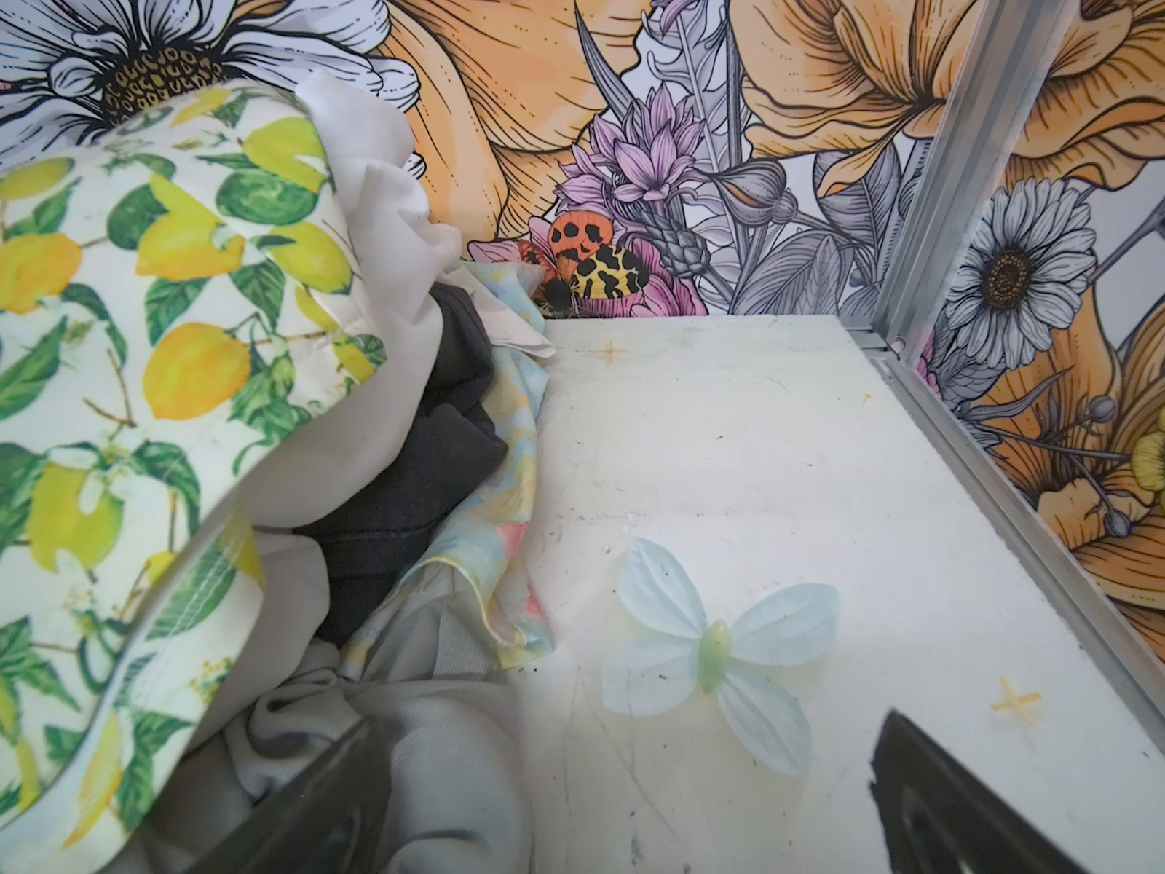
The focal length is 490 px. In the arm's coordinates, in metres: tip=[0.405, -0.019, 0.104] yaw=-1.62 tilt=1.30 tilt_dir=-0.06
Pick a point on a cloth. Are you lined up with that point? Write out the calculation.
Cloth: at (458, 827)
Where the gripper would land if lowered vertically: (625, 862)
Error right in the image: about -0.049 m
Error up in the image: about 0.004 m
Image right, in the arm's axes = (cos(yaw), sin(yaw)) = (cos(-1.62), sin(-1.62)) = (-0.049, -0.999)
Image up, in the arm's axes = (-sin(yaw), cos(yaw)) = (0.999, -0.049)
Move = error right * image right + error up * image up = -0.049 * (-0.049, -0.999) + 0.004 * (0.999, -0.049) = (0.006, 0.049) m
New position = tip + move = (0.405, -0.019) + (0.006, 0.049) = (0.411, 0.030) m
Distance to move = sqrt(0.006^2 + 0.049^2) = 0.049 m
Lined up (within 0.02 m)? 0.049 >= 0.02, so no
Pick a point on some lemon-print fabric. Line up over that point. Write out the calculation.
Lemon-print fabric: at (162, 329)
Where the gripper would land if lowered vertically: (625, 862)
Error right in the image: about -0.110 m
Error up in the image: about 0.072 m
Image right, in the arm's axes = (cos(yaw), sin(yaw)) = (cos(-1.62), sin(-1.62)) = (-0.049, -0.999)
Image up, in the arm's axes = (-sin(yaw), cos(yaw)) = (0.999, -0.049)
Move = error right * image right + error up * image up = -0.110 * (-0.049, -0.999) + 0.072 * (0.999, -0.049) = (0.077, 0.106) m
New position = tip + move = (0.405, -0.019) + (0.077, 0.106) = (0.482, 0.087) m
Distance to move = sqrt(0.077^2 + 0.106^2) = 0.131 m
Lined up to begin with (within 0.02 m)? 0.131 >= 0.02, so no
